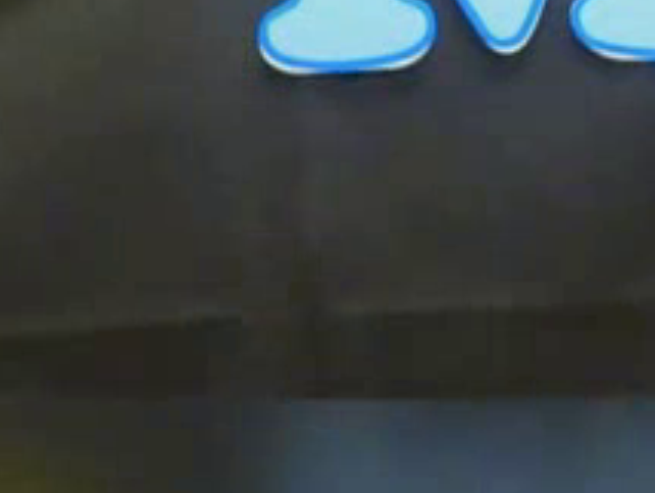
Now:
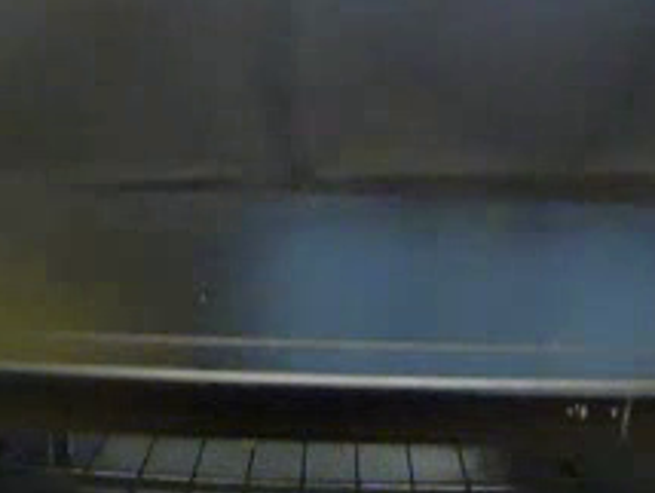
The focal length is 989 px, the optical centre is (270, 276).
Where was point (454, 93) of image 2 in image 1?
[479, 219]
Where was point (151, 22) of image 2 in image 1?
[149, 153]
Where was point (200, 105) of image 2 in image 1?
[206, 241]
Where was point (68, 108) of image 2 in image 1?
[66, 247]
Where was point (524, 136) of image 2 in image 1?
[556, 262]
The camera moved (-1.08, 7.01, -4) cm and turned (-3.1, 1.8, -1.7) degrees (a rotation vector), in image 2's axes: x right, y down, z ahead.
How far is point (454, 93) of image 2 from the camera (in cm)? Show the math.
Same point in image 1: (479, 219)
Lens distortion: too large to triangulate
Estimated depth ≈ 63.8 cm
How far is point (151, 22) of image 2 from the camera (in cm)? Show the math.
Same point in image 1: (149, 153)
Lens distortion: too large to triangulate
Estimated depth ≈ 62.6 cm
